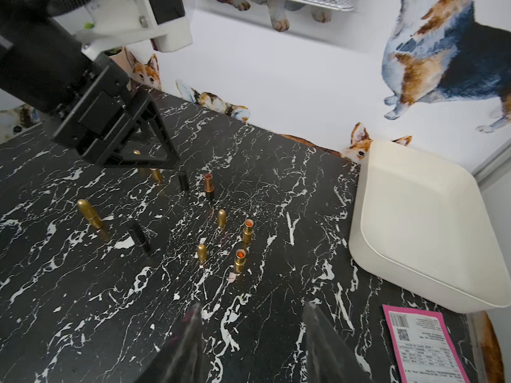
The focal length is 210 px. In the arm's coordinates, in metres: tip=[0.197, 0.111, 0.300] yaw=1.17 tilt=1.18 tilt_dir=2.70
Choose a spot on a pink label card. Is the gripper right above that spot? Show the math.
Pink label card: at (422, 348)
Where the gripper would land: (239, 371)
Offset right in the image ≈ 0.301 m
Offset up in the image ≈ 0.031 m
Image right, in the arm's axes = (cos(yaw), sin(yaw)) = (cos(1.17), sin(1.17)) = (0.390, 0.921)
Image up, in the arm's axes = (-sin(yaw), cos(yaw)) = (-0.921, 0.390)
Move = offset right · image right + offset up · image up = 0.301 · (0.390, 0.921) + 0.031 · (-0.921, 0.390) = (0.089, 0.289) m
New position = tip + move = (0.197, 0.111) + (0.089, 0.289) = (0.286, 0.400) m
Distance to move = √(0.089² + 0.289²) = 0.302 m
Lined up (within 0.02 m)? 0.302 ≥ 0.02, so no
